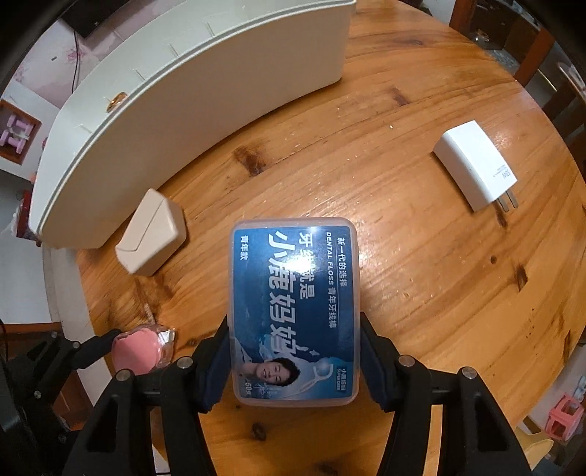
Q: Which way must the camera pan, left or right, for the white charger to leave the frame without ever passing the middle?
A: left
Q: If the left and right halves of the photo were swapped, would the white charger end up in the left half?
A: yes
